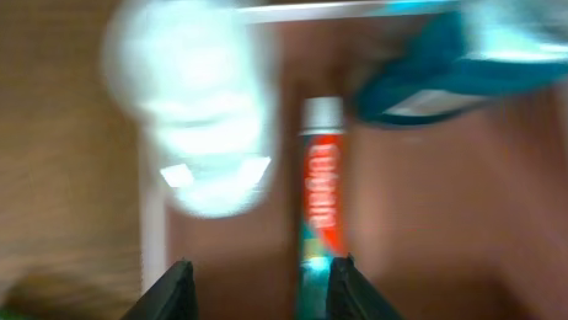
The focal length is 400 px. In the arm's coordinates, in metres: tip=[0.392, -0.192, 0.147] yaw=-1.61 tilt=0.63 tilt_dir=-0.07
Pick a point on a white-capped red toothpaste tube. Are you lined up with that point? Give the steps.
White-capped red toothpaste tube: at (322, 244)
Going straight down, the gripper lands at: (257, 237)
Offset right in the picture ≈ 0.039 m
Offset up in the picture ≈ -0.003 m
Picture right, in the arm's axes = (cos(yaw), sin(yaw)) = (cos(-1.61), sin(-1.61)) = (-0.039, -0.999)
Picture up, in the arm's axes = (-sin(yaw), cos(yaw)) = (0.999, -0.039)
Move = offset right · picture right + offset up · picture up = 0.039 · (-0.039, -0.999) + (-0.003) · (0.999, -0.039) = (-0.005, -0.039) m
Goal = tip + move = (0.392, -0.192) + (-0.005, -0.039) = (0.387, -0.231) m
Distance to move = √((-0.005)² + (-0.039)²) = 0.039 m
Lined up (within 0.02 m)? 0.039 ≥ 0.02, so no
